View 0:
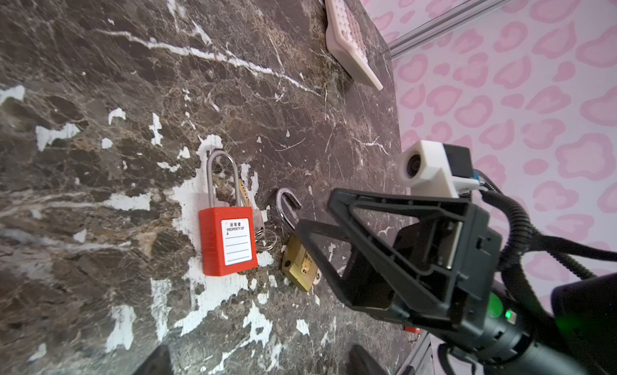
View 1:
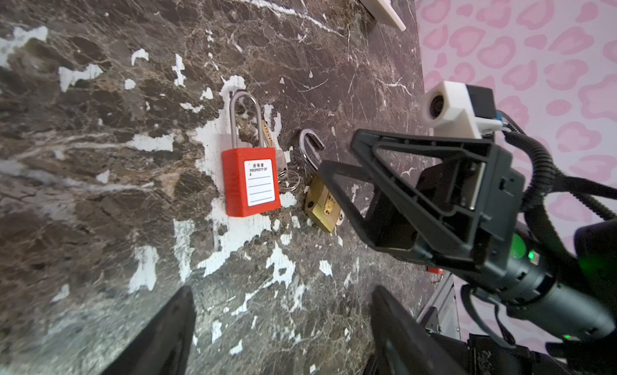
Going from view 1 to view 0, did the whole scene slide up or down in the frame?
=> down
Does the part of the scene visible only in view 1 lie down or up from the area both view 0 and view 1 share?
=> down
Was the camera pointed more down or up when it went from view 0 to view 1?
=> down
